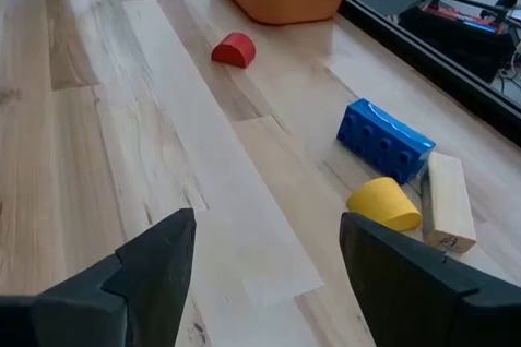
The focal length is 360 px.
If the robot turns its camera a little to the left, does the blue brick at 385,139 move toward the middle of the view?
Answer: no
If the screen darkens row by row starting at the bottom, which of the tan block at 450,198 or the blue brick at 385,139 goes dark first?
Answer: the tan block
